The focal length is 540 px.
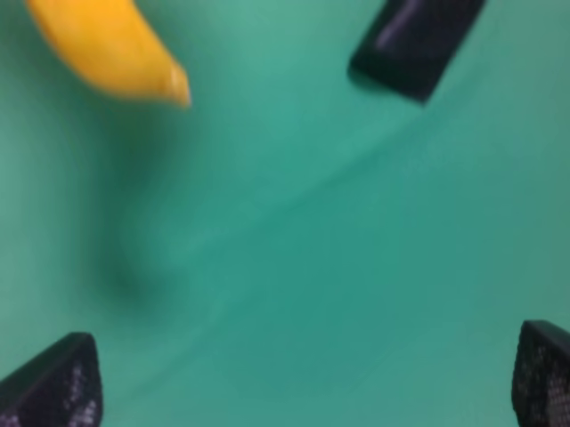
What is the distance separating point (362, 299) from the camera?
0.415 metres

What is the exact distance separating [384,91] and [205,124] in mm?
143

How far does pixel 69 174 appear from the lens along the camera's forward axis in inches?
14.21

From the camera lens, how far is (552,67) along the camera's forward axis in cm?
46.7

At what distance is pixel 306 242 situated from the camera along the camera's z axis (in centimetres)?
40.5

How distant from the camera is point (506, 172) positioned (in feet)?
1.483

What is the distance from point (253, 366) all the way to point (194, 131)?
0.174m

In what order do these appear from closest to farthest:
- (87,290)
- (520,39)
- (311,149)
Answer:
(87,290)
(311,149)
(520,39)

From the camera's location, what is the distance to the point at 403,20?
1.274 feet

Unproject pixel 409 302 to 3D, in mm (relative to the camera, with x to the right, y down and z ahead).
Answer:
(96, 69, 425)

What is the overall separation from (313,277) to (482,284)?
0.144 m

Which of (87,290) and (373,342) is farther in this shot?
(373,342)

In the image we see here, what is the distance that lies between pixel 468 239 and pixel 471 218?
0.70 inches

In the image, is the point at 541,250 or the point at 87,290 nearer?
the point at 87,290

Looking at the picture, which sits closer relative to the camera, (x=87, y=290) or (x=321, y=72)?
(x=87, y=290)

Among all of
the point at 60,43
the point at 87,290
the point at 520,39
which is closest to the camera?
the point at 60,43

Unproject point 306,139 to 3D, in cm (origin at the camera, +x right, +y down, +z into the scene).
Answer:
(1.5, -5.6, 40.7)

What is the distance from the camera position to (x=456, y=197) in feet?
1.441

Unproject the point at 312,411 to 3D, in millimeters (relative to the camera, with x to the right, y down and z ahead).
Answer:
(19, 145, 402)

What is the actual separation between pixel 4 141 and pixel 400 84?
0.918 ft

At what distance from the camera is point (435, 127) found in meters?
0.436

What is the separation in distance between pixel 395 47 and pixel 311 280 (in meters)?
0.179

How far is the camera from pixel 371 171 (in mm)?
420
